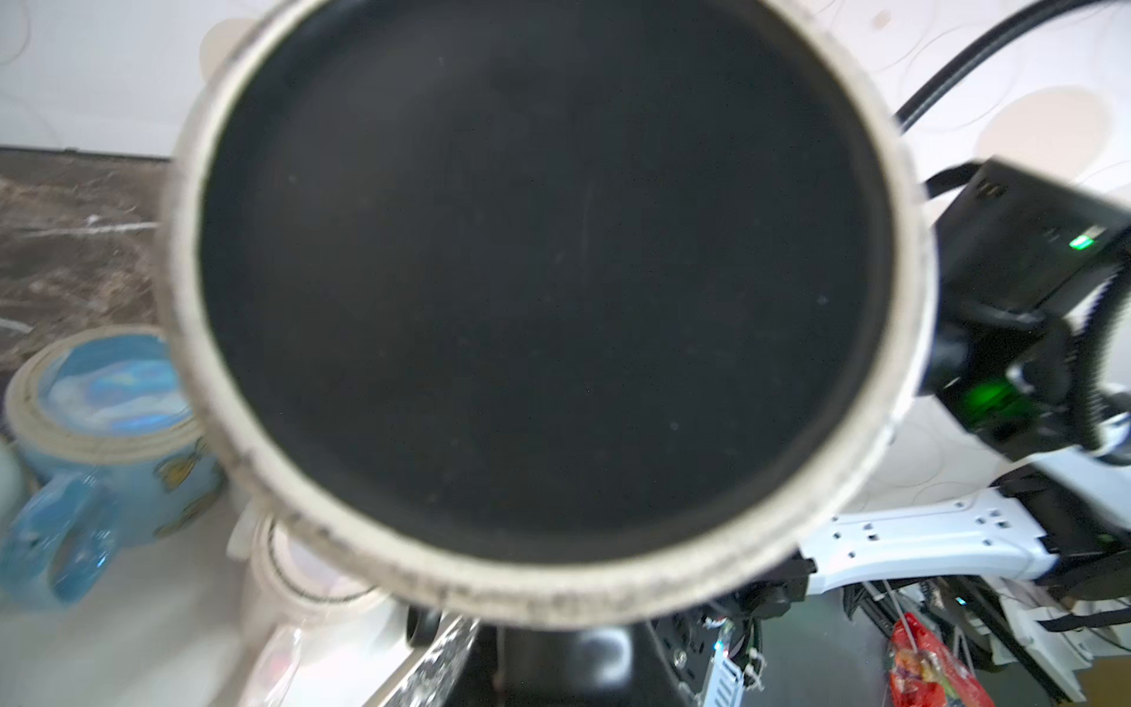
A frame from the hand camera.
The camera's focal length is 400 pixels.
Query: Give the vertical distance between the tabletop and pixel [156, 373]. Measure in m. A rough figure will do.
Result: 0.11
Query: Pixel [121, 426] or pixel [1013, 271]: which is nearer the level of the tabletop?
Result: pixel [121, 426]
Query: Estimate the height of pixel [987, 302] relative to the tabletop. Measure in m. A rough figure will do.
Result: 0.38
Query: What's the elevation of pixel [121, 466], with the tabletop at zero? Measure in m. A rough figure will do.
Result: 0.10
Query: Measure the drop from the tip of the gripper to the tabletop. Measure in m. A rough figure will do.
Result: 0.28
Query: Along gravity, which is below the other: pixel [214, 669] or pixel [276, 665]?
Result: pixel [214, 669]
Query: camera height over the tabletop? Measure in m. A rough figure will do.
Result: 0.37
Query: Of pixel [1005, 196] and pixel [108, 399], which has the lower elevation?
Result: pixel [108, 399]
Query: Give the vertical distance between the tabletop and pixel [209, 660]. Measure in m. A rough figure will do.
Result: 0.00
